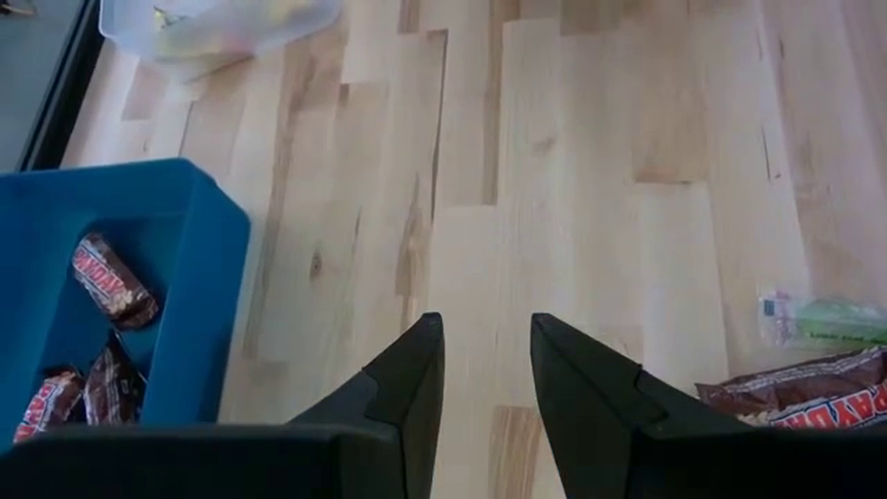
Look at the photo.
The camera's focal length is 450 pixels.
Estimate the camera's range to the blue tray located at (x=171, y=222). Report lengths in mm. Answer: 357 mm
Determine the left-right offset of the blue tray from the fingertips. Report lengths in mm. Answer: 232 mm left
